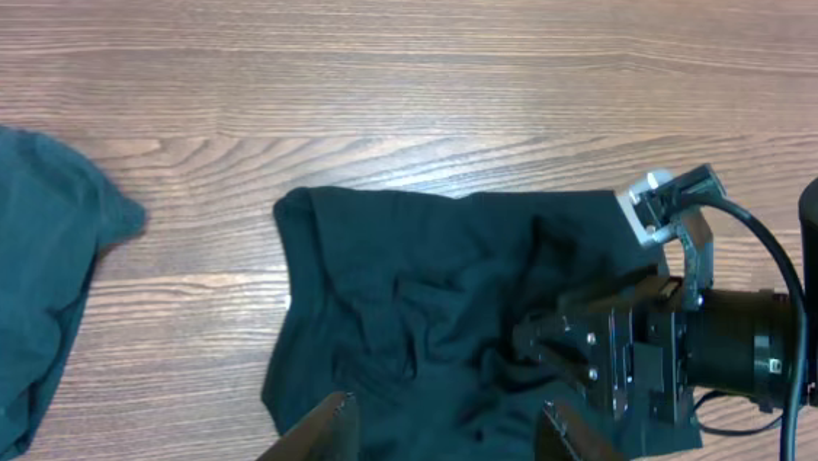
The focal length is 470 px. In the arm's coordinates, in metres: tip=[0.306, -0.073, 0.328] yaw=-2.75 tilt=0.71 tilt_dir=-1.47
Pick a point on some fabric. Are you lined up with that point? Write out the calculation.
Fabric: pixel (422, 269)
Going straight down, the gripper lands at: (357, 367)
Offset right in the picture ≈ 0.054 m
Offset up in the picture ≈ 0.087 m
Picture right, in the arm's axes = (cos(yaw), sin(yaw)) = (cos(-2.75), sin(-2.75)) = (-0.924, -0.382)
Picture up, in the arm's axes = (-sin(yaw), cos(yaw)) = (0.382, -0.924)
Move = offset right × picture right + offset up × picture up = 0.054 × (-0.924, -0.382) + 0.087 × (0.382, -0.924) = (-0.017, -0.101) m
New position = tip + move = (0.306, -0.073) + (-0.017, -0.101) = (0.289, -0.174) m
Length of the move = √((-0.017)² + (-0.101)²) = 0.102 m
Lined up (within 0.02 m)? 0.102 ≥ 0.02, so no
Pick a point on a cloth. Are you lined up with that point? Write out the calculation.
Cloth: pixel (60, 213)
Going straight down, the gripper lands at: (357, 367)
Offset right in the picture ≈ -0.228 m
Offset up in the picture ≈ 0.113 m
Picture right, in the arm's axes = (cos(yaw), sin(yaw)) = (cos(-2.75), sin(-2.75)) = (-0.924, -0.382)
Picture up, in the arm's axes = (-sin(yaw), cos(yaw)) = (0.382, -0.924)
Move = offset right × picture right + offset up × picture up = -0.228 × (-0.924, -0.382) + 0.113 × (0.382, -0.924) = (0.254, -0.017) m
New position = tip + move = (0.306, -0.073) + (0.254, -0.017) = (0.560, -0.090) m
Length of the move = √(0.254² + (-0.017)²) = 0.255 m
Lined up (within 0.02 m)? 0.255 ≥ 0.02, so no
